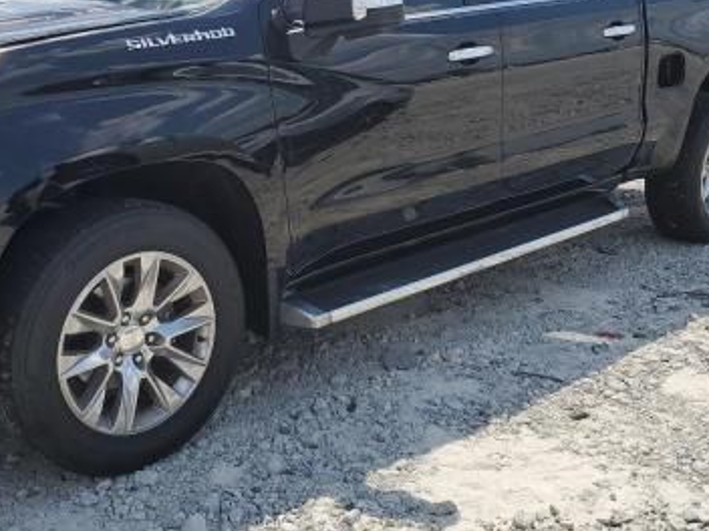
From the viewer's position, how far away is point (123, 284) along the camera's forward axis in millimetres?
3341

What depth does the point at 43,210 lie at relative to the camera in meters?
3.23

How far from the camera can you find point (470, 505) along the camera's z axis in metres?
3.39

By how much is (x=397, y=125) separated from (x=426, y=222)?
0.49 metres

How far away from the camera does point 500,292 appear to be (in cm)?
535

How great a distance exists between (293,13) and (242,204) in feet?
2.30

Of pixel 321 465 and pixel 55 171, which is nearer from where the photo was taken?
pixel 55 171

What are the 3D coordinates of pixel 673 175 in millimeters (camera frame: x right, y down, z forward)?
(1760, -499, 5913)

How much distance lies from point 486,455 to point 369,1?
1.60 metres

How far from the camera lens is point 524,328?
4.87 meters

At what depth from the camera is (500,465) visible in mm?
3634

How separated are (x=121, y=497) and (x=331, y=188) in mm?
1307

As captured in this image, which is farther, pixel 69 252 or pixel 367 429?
pixel 367 429

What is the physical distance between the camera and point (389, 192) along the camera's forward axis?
13.5 ft

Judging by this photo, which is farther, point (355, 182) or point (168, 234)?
point (355, 182)

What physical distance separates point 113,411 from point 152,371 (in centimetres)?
18

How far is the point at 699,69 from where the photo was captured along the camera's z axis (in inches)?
224

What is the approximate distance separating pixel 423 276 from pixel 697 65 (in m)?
2.40

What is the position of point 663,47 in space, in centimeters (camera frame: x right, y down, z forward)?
(157, -111, 540)

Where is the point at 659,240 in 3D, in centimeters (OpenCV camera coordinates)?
(179, -15, 630)

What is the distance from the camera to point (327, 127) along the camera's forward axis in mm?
3798
